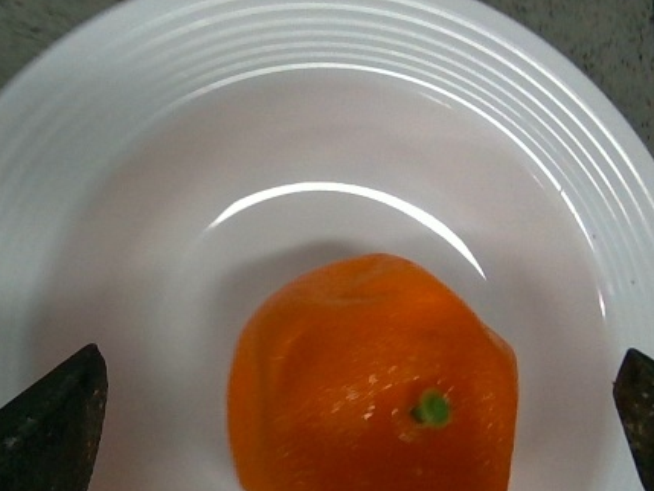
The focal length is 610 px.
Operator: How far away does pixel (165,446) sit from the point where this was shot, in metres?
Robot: I'd estimate 0.166 metres.
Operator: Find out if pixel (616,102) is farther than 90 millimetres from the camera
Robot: Yes.
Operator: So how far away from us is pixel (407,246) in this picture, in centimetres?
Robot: Roughly 19.2 centimetres.
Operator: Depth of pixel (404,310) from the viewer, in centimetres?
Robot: 13.4 centimetres.
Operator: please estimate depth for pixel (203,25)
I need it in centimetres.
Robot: It's about 16.4 centimetres away.
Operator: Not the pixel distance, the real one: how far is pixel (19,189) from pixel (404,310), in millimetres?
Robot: Looks like 97 millimetres.
